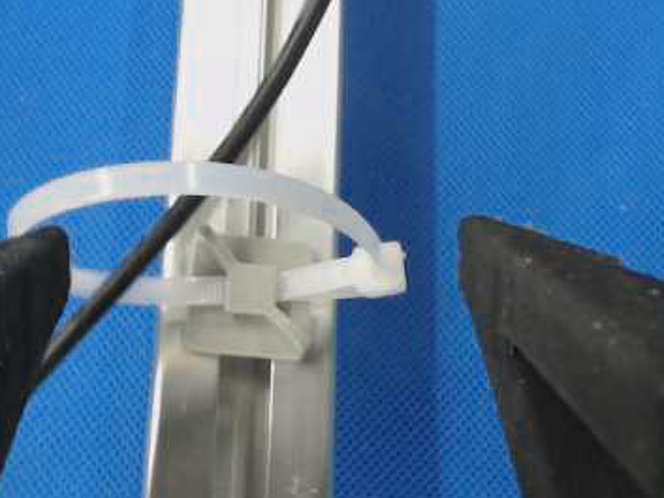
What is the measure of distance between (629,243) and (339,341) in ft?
0.199

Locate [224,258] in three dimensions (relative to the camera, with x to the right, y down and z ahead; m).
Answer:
(-0.017, 0.002, 0.196)

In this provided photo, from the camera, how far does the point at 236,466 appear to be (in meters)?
0.201

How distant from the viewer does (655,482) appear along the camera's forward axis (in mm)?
95

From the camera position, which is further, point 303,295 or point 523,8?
point 523,8

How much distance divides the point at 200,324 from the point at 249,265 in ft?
0.040

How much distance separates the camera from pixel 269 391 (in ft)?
0.659

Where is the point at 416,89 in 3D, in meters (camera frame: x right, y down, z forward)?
(0.017, -0.033, 0.251)

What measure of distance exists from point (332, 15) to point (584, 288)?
0.121 meters

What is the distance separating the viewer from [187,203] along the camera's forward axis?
20.2 cm

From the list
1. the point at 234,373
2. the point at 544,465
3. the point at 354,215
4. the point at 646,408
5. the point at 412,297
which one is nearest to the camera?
the point at 646,408

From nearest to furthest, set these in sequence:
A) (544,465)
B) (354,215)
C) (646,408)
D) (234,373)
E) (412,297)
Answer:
(646,408) → (544,465) → (354,215) → (234,373) → (412,297)

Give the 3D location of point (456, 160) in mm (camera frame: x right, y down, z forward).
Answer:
(25, -18, 246)

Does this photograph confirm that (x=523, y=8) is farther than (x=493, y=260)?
Yes

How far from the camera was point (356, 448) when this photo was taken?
0.225m

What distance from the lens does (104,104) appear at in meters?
0.242

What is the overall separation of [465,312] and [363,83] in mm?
52

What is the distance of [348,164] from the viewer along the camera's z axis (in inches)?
9.61

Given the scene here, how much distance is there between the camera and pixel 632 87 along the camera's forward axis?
0.839 feet

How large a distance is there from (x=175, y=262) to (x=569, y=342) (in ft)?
0.319

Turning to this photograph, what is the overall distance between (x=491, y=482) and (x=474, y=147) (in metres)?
0.067

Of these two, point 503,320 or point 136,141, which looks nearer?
point 503,320

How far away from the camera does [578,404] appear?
11.2 cm
